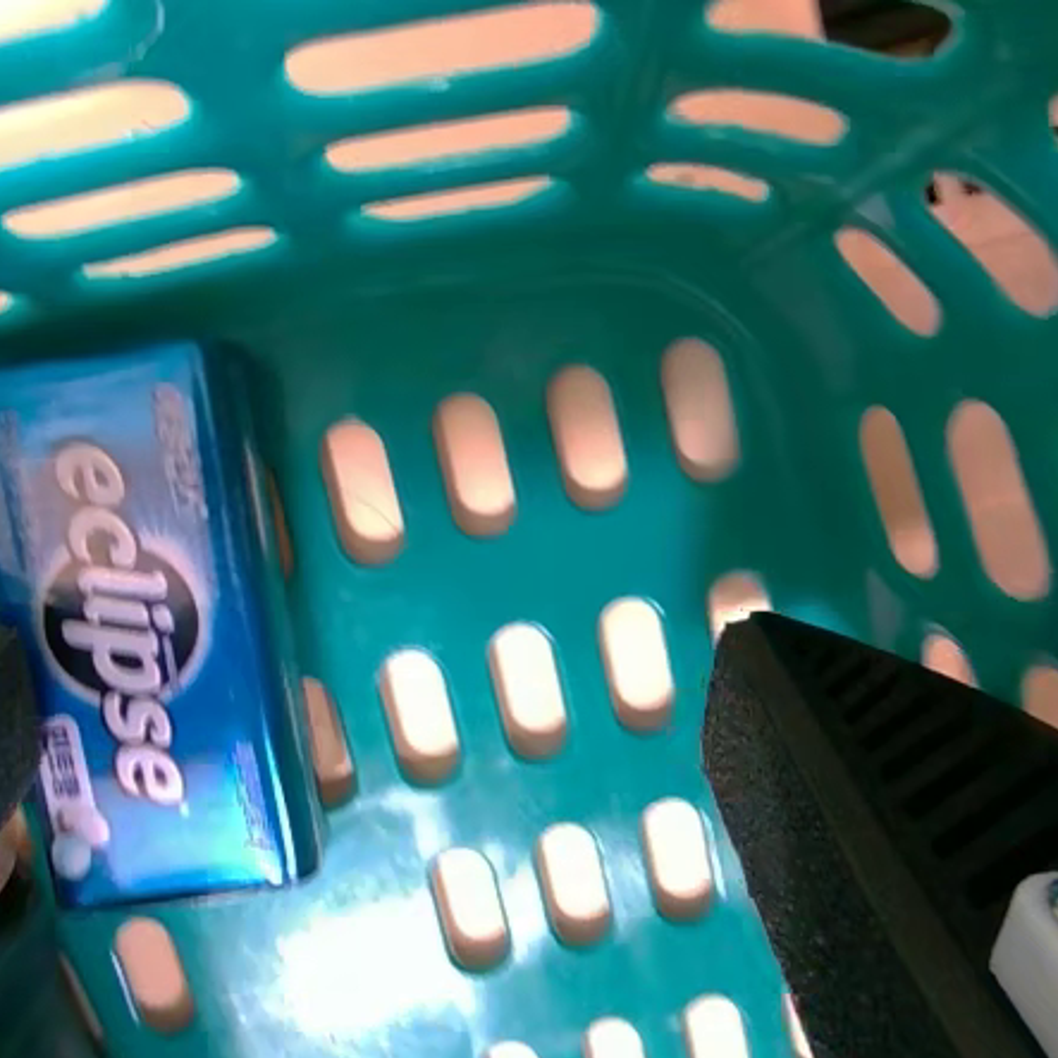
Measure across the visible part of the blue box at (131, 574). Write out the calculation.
Physical span ~ 7.6 cm
Edges: (95, 360), (186, 892)
Apparent span = sqrt((186 - 95)**2 + (892 - 360)**2) = 540 px
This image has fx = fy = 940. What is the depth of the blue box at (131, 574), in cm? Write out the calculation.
Depth = focal length * physical span / apparent span = 940 * 7.6 / 540 = 13.2 cm
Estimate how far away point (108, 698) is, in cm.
13.0
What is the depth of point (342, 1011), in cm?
16.2
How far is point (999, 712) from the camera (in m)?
0.09
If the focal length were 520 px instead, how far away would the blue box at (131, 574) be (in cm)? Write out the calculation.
Depth = focal length * physical span / apparent span = 520 * 7.6 / 540 = 7.3 cm
